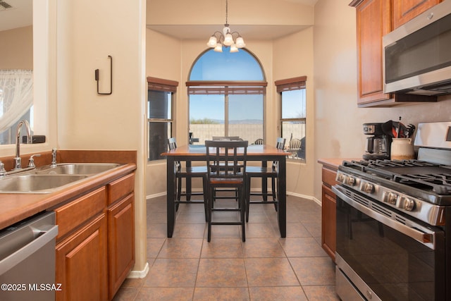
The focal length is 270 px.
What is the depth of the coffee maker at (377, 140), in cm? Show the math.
Edge pixels: (377, 122), (377, 159)
Real span ≈ 29.2 cm
Apparent span = 159 − 122 = 37 px
Depth = focal length × real span ÷ apparent span = 270 × 29.2 ÷ 37 = 213.1 cm
